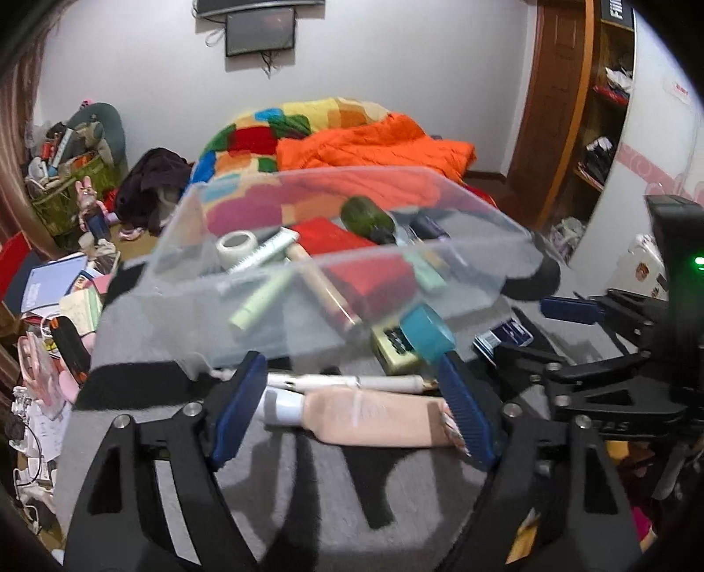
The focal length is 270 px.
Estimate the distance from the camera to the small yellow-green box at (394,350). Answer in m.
0.161m
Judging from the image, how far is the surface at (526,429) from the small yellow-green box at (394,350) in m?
0.107m
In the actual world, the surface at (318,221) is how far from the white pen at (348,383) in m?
0.172m
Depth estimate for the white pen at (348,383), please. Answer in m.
0.148m
